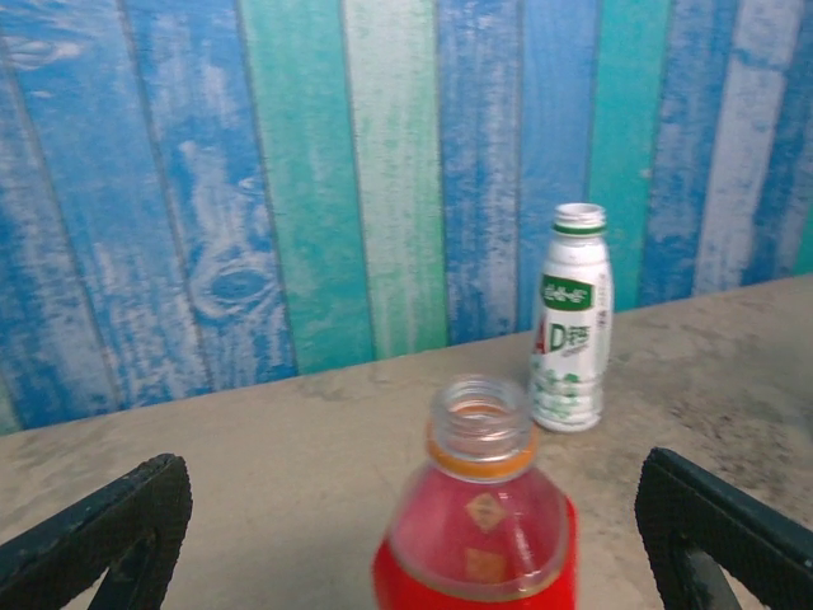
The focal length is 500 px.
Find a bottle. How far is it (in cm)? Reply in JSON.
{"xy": [574, 295], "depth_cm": 39.3}
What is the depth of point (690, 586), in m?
0.080
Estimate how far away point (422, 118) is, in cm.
52.9
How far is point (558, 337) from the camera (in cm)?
41.0
